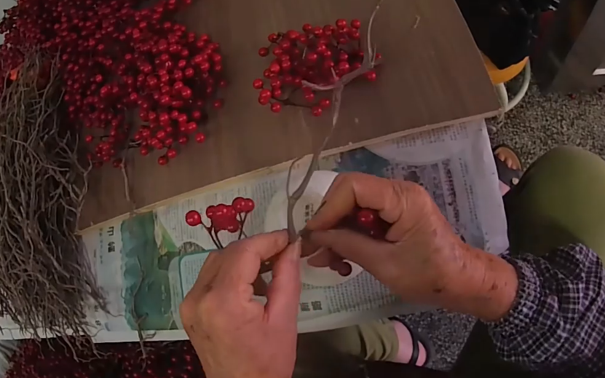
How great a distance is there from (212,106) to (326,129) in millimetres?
143

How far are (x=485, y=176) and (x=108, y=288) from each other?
0.475 metres

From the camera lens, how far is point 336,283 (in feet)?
1.185

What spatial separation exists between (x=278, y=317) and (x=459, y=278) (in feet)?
0.394

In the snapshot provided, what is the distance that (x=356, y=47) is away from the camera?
1.238 ft

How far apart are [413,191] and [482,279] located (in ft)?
0.264

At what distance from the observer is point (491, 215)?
1.084 ft

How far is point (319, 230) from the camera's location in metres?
0.251

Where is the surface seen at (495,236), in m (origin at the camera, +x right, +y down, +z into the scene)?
(0.184, 0.041, 0.325)

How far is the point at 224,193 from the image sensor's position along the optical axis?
419 millimetres

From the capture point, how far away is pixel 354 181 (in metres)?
0.234

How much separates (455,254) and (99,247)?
451mm

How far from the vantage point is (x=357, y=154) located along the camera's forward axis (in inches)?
15.12

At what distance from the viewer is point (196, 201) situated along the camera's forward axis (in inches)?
17.03

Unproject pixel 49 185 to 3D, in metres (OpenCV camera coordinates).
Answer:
(-0.364, -0.015, 0.455)

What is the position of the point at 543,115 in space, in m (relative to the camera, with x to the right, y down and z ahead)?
(0.586, -0.199, 0.783)

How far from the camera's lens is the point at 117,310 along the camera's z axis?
43.7 centimetres
